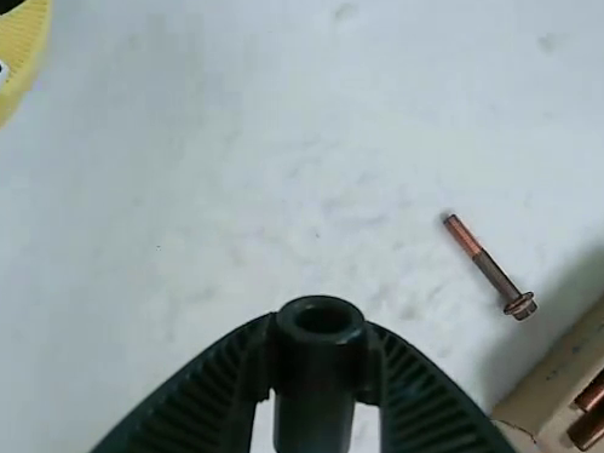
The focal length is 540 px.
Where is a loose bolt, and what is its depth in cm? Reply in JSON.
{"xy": [489, 265], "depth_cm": 31.8}
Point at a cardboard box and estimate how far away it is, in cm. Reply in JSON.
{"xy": [594, 343], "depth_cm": 29.4}
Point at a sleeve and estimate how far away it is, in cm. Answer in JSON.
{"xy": [317, 422], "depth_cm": 12.7}
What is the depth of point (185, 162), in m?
0.306
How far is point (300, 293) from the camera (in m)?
0.308
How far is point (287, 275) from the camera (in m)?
0.308
